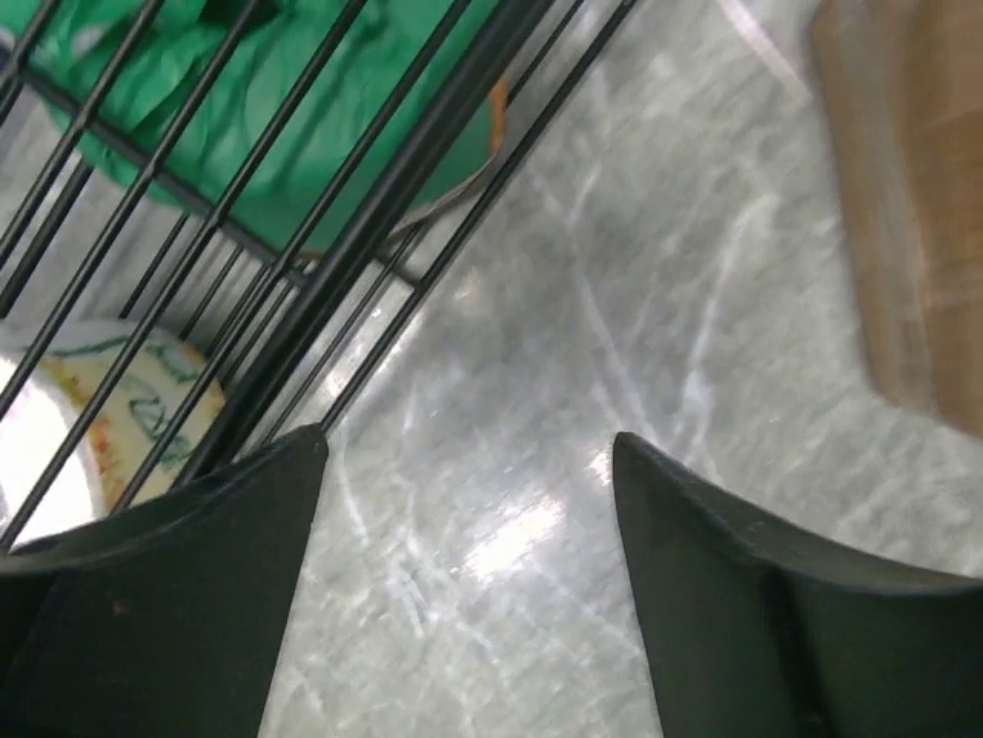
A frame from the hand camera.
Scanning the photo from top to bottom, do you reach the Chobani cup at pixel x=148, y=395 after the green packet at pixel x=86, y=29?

yes

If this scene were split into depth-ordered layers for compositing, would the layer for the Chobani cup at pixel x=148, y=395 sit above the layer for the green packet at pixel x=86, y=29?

no

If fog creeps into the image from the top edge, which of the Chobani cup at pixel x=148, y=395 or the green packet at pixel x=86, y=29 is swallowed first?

the green packet

